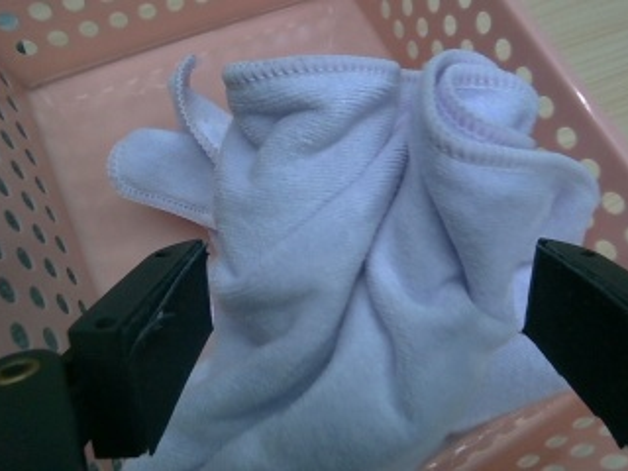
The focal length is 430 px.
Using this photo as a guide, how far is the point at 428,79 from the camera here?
117 millimetres

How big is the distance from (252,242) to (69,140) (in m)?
0.149

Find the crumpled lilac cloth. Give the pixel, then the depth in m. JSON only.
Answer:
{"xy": [373, 285], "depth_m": 0.132}

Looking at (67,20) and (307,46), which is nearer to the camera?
(67,20)

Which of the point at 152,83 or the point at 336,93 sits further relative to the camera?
the point at 152,83

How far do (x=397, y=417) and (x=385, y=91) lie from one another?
0.101 metres

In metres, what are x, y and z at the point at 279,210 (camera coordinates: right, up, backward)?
(-0.010, 0.007, -0.130)

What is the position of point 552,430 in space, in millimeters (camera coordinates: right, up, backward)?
(98, -81, -171)

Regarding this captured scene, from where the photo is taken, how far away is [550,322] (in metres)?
0.087

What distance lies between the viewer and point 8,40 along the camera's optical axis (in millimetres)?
208

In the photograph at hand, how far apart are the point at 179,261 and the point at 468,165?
0.077 m

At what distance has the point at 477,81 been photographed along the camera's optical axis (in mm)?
126

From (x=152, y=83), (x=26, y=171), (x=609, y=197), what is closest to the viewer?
(x=609, y=197)

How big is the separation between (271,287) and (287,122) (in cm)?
5.0

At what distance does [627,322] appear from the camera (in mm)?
67

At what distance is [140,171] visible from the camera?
0.189 m

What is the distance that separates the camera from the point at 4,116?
0.623 ft

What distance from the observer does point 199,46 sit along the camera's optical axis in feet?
0.814
